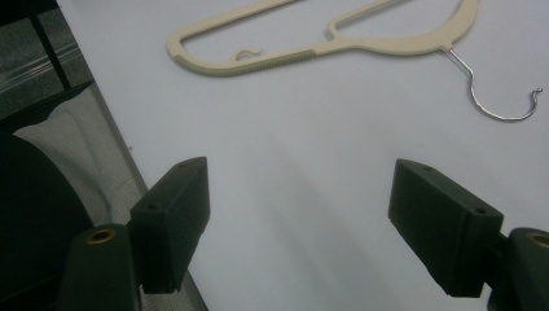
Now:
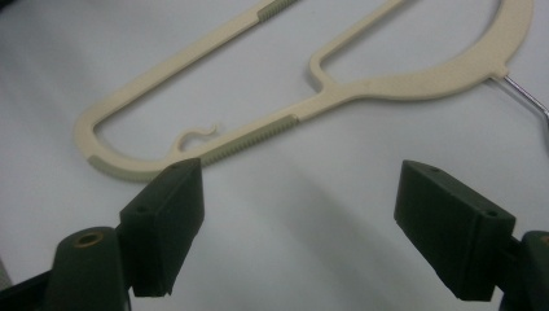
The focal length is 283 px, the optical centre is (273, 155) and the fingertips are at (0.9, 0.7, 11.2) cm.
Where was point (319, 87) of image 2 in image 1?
[331, 38]
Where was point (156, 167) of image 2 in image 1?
[219, 67]
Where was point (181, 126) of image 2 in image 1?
[240, 47]
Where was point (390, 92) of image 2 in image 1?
[376, 47]
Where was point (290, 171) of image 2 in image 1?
[304, 91]
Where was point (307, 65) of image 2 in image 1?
[327, 25]
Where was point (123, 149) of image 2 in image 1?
[198, 55]
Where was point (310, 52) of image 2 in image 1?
[330, 18]
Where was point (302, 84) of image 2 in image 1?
[321, 37]
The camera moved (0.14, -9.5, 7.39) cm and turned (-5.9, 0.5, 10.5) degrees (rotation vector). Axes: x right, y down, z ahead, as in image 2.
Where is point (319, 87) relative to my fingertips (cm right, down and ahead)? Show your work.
In image 1: (331, 38)
Lens distortion: small
With the camera's turn undone = (331, 38) rotated by (5.9, -0.5, -10.5) degrees = (305, -6)
Shift in y = -6 - 87 = -93 px
Pixels from centre = -6 - 155 = -161 px
Depth = (focal length * move down - pixels from centre * move ahead) / shift = (283 * (-9.5) - (-161) * 7.39) / (-93) = (-2688.5 - (-1189.79)) / (-93) = -1498.71 / (-93) = 16.1 cm
Right of the camera = (x - centre x) * depth / focal length = (319 - 273) * 16.1 / 283 = 2.6 cm
Down from the camera = (y - centre y) * depth / focal length = (87 - 155) * 16.1 / 283 = -3.9 cm
From the fingertips = (right, down, depth) - fingertips = (2.6, -3.9, 16.1) - (0.9, 0.7, 11.2) = (1.7, -4.6, 4.9) cm
Between the fingers? no
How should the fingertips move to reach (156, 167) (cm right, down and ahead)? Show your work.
In image 1: (219, 67)
Lens distortion: small
With the camera's turn undone = (219, 67) rotated by (5.9, -0.5, -10.5) degrees = (196, 46)
Shift in y = 46 - 167 = -121 px
Pixels from centre = 46 - 155 = -109 px
Depth = (focal length * move down - pixels from centre * move ahead) / shift = (283 * (-9.5) - (-109) * 7.39) / (-121) = (-2688.5 - (-805.51)) / (-121) = -1882.99 / (-121) = 15.6 cm
Right of the camera = (x - centre x) * depth / focal length = (156 - 273) * 15.6 / 283 = -6.4 cm
Down from the camera = (y - centre y) * depth / focal length = (167 - 155) * 15.6 / 283 = 0.7 cm
From the fingertips = (right, down, depth) - fingertips = (-6.4, 0.7, 15.6) - (0.9, 0.7, 11.2) = (-7.3, 0.0, 4.4) cm
Between the fingers? no
